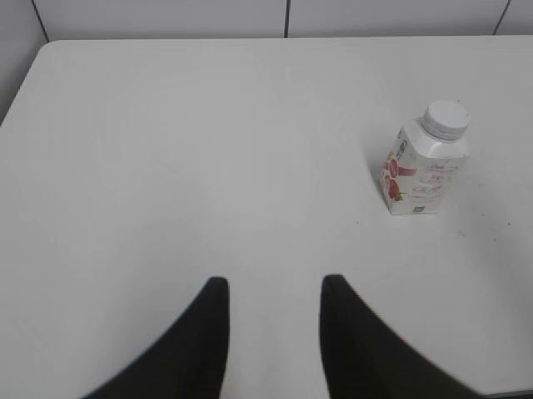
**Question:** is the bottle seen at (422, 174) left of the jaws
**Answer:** No.

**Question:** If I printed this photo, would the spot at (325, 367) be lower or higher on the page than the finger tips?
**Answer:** In the photo, the spot at (325, 367) appears lower than the finger tips.

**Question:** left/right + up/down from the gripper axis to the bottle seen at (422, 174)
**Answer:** You'd move 143 mm right and 54 mm down.

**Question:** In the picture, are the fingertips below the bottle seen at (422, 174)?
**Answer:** Yes.

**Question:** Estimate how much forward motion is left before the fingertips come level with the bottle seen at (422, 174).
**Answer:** 267 mm from the fingertips.

